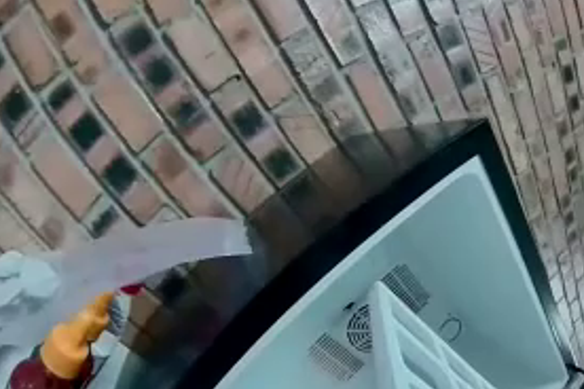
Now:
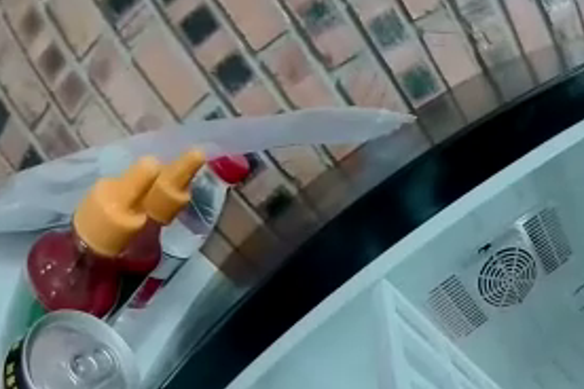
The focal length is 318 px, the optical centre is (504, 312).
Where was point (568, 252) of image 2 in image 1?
[426, 296]
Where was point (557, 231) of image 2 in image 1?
[412, 281]
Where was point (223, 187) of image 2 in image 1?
[128, 296]
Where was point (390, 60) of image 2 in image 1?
[253, 148]
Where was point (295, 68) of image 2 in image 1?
[171, 165]
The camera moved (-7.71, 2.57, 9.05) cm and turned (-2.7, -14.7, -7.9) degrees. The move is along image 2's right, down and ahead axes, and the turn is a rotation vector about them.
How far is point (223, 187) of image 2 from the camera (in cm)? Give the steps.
In image 1: (128, 296)
Lens distortion: too large to triangulate
Depth by eye: about 19.2 cm
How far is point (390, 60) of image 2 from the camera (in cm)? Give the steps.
In image 1: (253, 148)
Lens distortion: too large to triangulate
Depth by eye: about 32.9 cm
